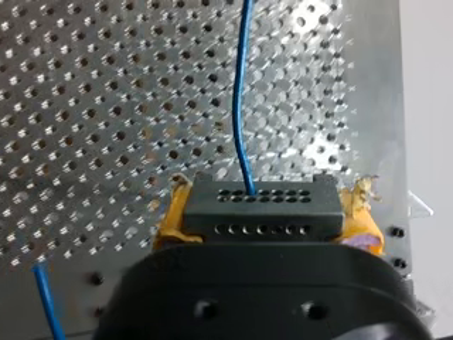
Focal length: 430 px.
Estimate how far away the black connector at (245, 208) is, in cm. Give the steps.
Real size ≈ 4.4 cm
Endpoints: (184, 208), (341, 208)
Apparent size = 341 - 184 = 157 px
Distance = focal length × real size / apparent size = 430 × 4.4 / 157 = 12.1 cm
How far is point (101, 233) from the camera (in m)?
0.353
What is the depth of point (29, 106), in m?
0.333
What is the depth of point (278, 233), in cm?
12.0
